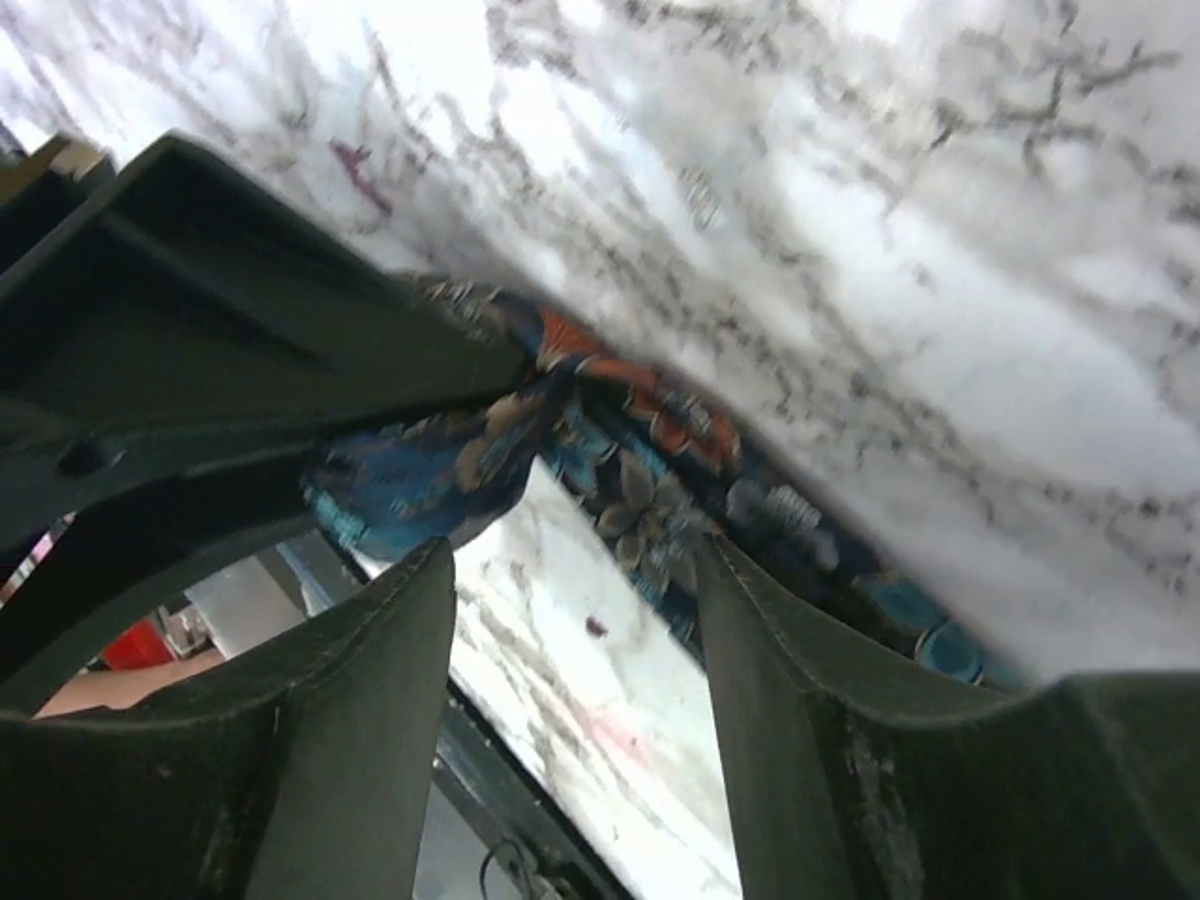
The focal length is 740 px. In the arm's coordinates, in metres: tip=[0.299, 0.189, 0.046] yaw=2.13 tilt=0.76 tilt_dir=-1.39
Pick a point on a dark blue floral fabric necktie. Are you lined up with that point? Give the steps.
Dark blue floral fabric necktie: pixel (657, 464)
Going straight down, the gripper lands at: (653, 491)
Offset right in the picture ≈ -0.001 m
Offset up in the picture ≈ 0.006 m
Picture right, in the arm's axes = (cos(yaw), sin(yaw)) = (cos(2.13), sin(2.13)) = (-0.531, 0.848)
Picture up, in the arm's axes = (-sin(yaw), cos(yaw)) = (-0.848, -0.531)
Move = offset right · picture right + offset up · picture up = -0.001 · (-0.531, 0.848) + 0.006 · (-0.848, -0.531) = (-0.005, -0.004) m
Target = tip + move = (0.299, 0.189) + (-0.005, -0.004) = (0.294, 0.185) m
Distance to move = √((-0.005)² + (-0.004)²) = 0.006 m
Lined up (within 0.02 m)? 0.006 < 0.02, so yes
